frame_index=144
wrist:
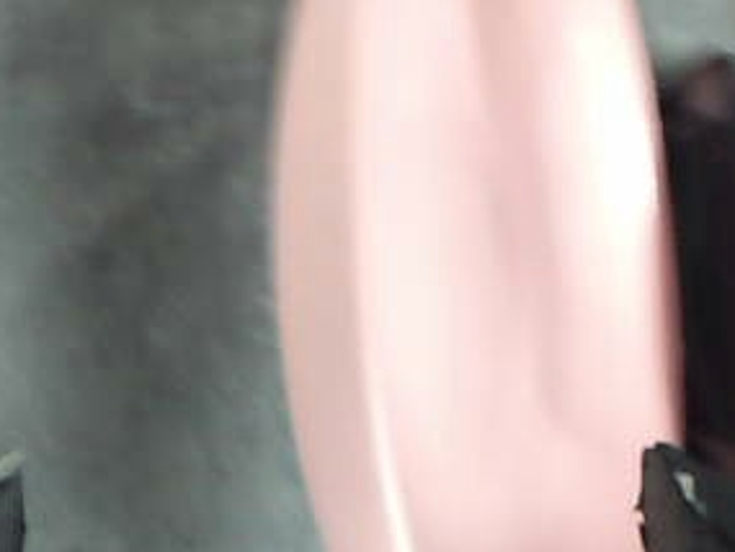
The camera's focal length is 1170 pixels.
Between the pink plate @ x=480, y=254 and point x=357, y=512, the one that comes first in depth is point x=357, y=512.
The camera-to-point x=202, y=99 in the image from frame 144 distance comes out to 327 mm.
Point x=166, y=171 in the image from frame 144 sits 323 mm from the camera.
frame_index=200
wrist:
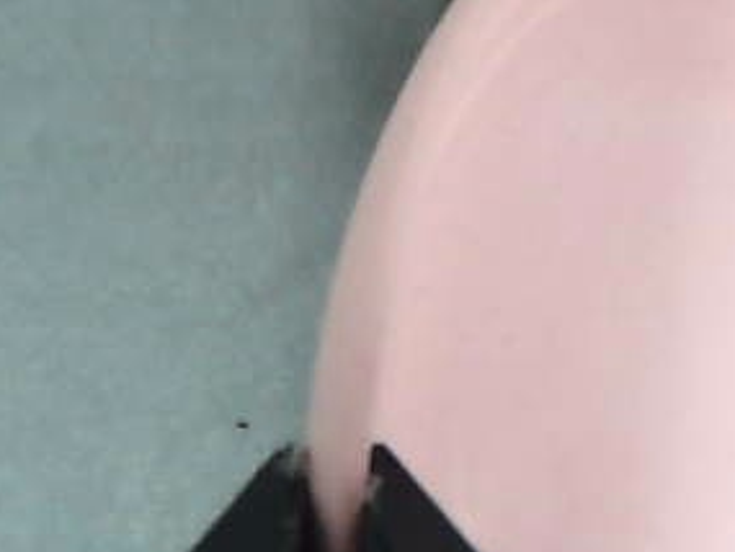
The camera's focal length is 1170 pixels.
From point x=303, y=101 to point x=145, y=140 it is 56 mm.
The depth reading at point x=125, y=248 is 400 mm.
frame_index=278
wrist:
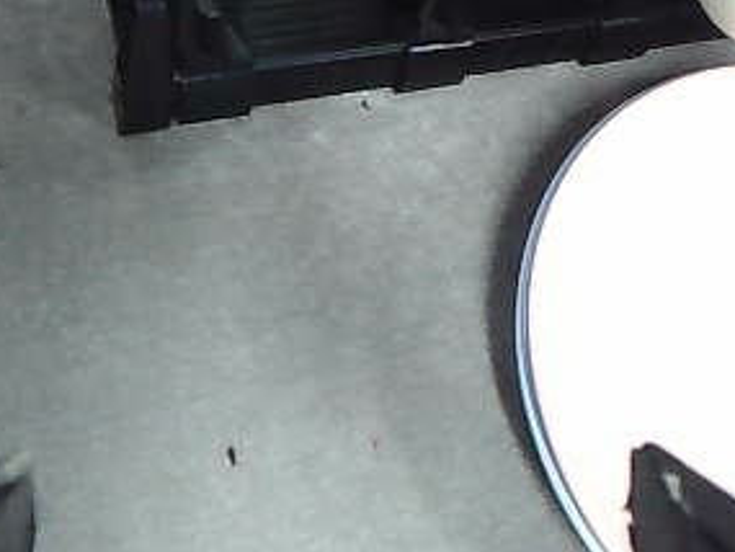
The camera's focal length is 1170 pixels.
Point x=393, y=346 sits 362 mm from the camera.
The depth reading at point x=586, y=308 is 373 mm.
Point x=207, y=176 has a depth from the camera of 362 mm.
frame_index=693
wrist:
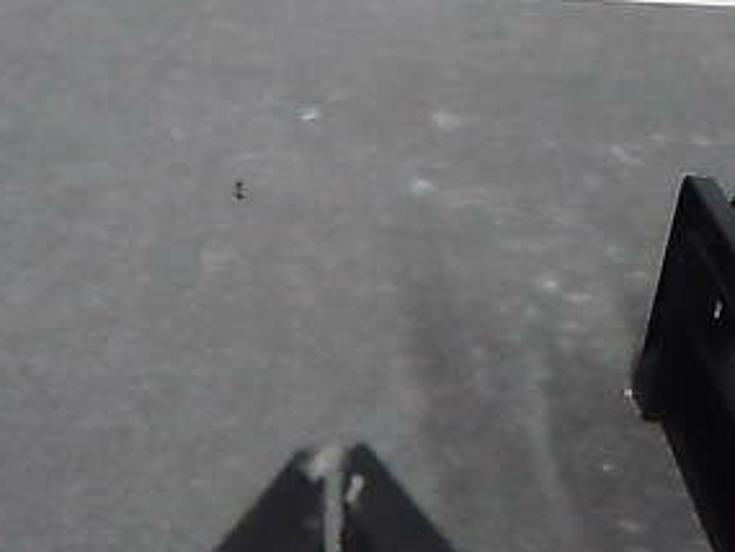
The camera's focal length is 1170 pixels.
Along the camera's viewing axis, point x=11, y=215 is 447 mm out.
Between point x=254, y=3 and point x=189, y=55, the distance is 94 mm.
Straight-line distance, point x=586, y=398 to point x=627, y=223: 127 mm.
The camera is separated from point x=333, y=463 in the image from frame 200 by 113 mm.
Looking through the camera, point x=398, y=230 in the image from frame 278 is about 373 mm away.
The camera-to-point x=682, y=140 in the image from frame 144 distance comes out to 322 mm.
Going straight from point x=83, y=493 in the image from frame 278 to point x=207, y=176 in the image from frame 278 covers 102 mm.
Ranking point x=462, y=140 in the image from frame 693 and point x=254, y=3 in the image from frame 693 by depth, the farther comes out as point x=254, y=3 in the image from frame 693.
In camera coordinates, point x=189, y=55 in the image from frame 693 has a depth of 607 mm.
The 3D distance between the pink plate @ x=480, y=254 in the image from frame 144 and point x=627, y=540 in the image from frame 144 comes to 77 mm.
